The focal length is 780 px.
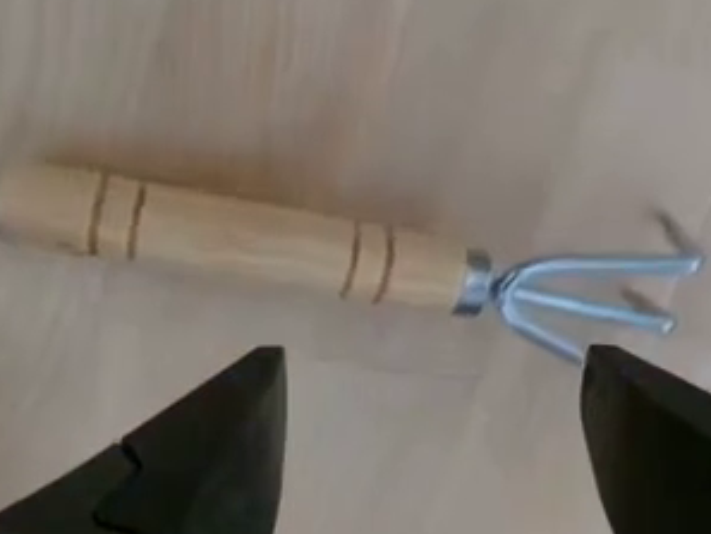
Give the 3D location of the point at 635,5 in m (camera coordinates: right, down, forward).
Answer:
(0.063, -0.058, 0.170)

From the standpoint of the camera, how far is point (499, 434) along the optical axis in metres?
0.203

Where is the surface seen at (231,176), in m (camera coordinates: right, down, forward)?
(-0.026, -0.019, 0.160)

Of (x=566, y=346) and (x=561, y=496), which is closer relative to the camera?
(x=566, y=346)

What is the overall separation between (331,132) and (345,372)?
0.189 ft

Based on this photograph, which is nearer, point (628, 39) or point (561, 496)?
point (628, 39)

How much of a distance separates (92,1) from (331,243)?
0.064 m

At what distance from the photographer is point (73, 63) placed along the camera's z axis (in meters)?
0.145

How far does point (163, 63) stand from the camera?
149 mm

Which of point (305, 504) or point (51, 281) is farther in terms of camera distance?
point (305, 504)

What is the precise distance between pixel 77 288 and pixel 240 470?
0.306ft

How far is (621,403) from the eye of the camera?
0.092 m

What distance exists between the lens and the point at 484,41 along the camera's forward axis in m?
0.164

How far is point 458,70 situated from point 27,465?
0.128 m

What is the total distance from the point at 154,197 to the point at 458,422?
3.92 inches

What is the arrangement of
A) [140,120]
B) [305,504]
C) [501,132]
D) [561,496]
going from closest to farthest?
[140,120] < [501,132] < [305,504] < [561,496]

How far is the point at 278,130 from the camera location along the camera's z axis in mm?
159

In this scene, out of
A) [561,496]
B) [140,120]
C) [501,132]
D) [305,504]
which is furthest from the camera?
[561,496]

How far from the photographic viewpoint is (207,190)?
160 millimetres

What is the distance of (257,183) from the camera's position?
0.162m

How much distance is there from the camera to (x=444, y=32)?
0.528ft

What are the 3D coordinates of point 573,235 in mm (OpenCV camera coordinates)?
(53, -8, 187)

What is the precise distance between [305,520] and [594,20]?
138 millimetres
